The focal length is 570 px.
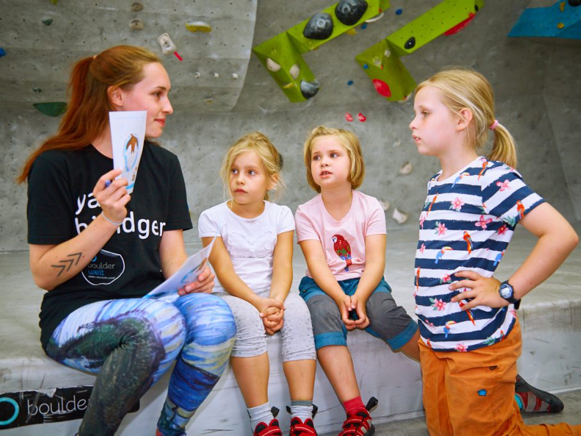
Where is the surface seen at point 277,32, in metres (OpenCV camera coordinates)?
(-0.09, -1.26, 3.90)

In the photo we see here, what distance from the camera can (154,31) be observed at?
10.6 feet

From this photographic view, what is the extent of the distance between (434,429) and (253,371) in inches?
20.5

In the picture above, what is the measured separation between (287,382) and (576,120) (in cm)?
441

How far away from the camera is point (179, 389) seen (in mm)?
1394

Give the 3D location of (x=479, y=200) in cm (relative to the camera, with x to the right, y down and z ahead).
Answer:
(47, -4, 142)

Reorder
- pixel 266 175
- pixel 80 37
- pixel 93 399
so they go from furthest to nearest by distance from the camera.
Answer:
pixel 80 37 > pixel 266 175 > pixel 93 399

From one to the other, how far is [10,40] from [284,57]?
167 centimetres

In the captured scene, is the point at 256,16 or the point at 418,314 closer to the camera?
the point at 418,314

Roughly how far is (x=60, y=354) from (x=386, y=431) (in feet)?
3.12

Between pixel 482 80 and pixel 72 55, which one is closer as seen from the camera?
pixel 482 80

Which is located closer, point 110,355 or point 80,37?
point 110,355

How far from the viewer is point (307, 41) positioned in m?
3.79

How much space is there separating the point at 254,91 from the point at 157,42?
1062 mm

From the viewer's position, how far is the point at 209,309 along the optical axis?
1.40 m

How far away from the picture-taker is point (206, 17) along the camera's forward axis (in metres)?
3.26

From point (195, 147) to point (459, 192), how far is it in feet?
9.90

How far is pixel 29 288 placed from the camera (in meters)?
2.49

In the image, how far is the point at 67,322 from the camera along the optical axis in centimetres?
134

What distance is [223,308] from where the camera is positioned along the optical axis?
1.42 m

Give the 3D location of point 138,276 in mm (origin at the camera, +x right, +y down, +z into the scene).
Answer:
(-391, 149, 1469)

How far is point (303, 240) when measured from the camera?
6.09 ft

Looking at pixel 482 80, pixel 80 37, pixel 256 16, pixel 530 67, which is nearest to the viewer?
pixel 482 80
